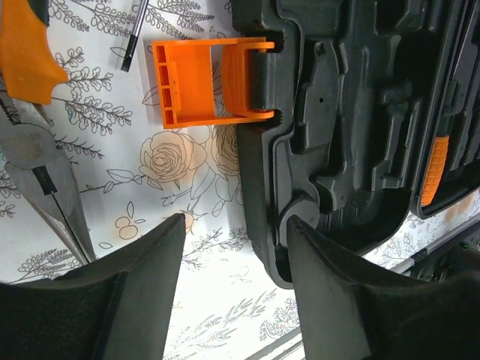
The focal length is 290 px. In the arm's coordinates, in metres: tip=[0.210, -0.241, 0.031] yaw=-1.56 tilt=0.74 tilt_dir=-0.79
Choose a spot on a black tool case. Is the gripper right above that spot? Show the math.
Black tool case: pixel (361, 79)
Spot straight below the gripper: (213, 204)
Error right in the image ≈ 0.104 m
Error up in the image ≈ 0.066 m
Image right, in the arm's axes = (cos(yaw), sin(yaw)) = (cos(-1.56), sin(-1.56)) = (0.011, -1.000)
Image up, in the arm's axes = (-sin(yaw), cos(yaw)) = (1.000, 0.011)
Move = error right × image right + error up × image up = 0.104 × (0.011, -1.000) + 0.066 × (1.000, 0.011) = (0.067, -0.103) m
Goal = tip + move = (0.210, -0.241) + (0.067, -0.103) = (0.277, -0.344) m
Length of the move = √(0.067² + (-0.103)²) = 0.123 m
Lined up (within 0.02 m)? 0.123 ≥ 0.02, so no
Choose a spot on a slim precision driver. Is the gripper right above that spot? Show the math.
Slim precision driver: pixel (133, 37)
Spot straight below the gripper: (213, 204)
Error right in the image ≈ -0.035 m
Error up in the image ≈ 0.083 m
Image right, in the arm's axes = (cos(yaw), sin(yaw)) = (cos(-1.56), sin(-1.56)) = (0.011, -1.000)
Image up, in the arm's axes = (-sin(yaw), cos(yaw)) = (1.000, 0.011)
Move = error right × image right + error up × image up = -0.035 × (0.011, -1.000) + 0.083 × (1.000, 0.011) = (0.083, 0.036) m
Goal = tip + move = (0.210, -0.241) + (0.083, 0.036) = (0.293, -0.205) m
Length of the move = √(0.083² + 0.036²) = 0.090 m
Lined up (within 0.02 m)? 0.090 ≥ 0.02, so no
